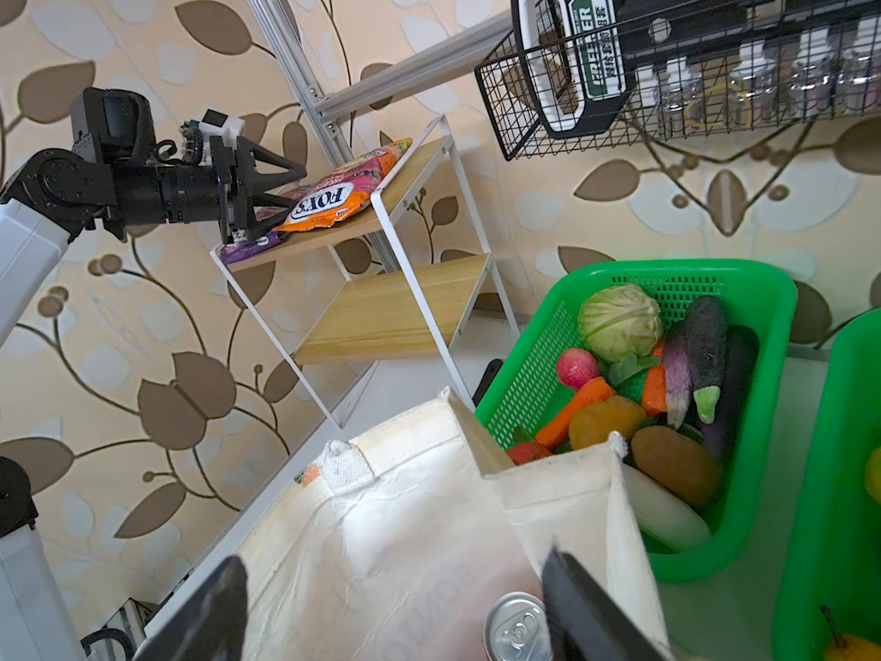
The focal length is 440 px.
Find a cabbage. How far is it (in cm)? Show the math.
Location: (622, 325)
Endpoints: (613, 287), (626, 354)
Size in the image = sqrt((626 - 613)**2 + (354 - 287)**2) = 68 px
Physical size ~ 8.1 cm
Depth = focal length * physical size / size in the image = 440 * 8.1 / 68 = 52.4 cm
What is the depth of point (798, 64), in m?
0.26
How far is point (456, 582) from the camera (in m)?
0.37
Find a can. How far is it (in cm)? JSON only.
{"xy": [518, 630], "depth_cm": 32.6}
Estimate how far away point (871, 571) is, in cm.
33.4
